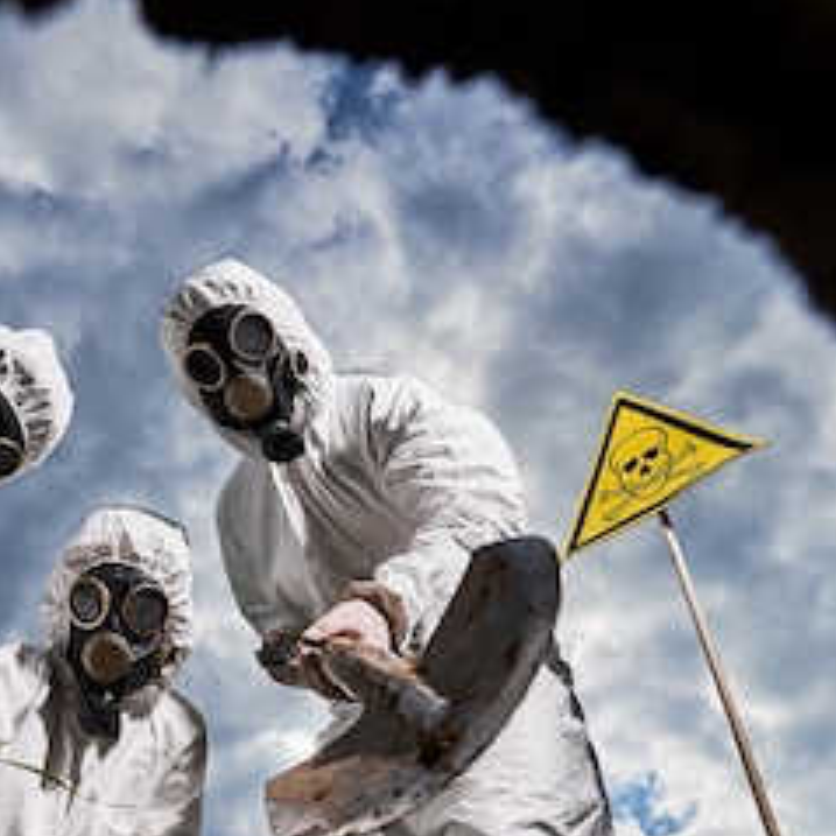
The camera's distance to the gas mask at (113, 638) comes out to 2.31 meters.
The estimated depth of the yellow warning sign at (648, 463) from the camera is 2.04 meters.
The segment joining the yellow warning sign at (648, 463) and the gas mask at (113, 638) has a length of 0.87 meters.
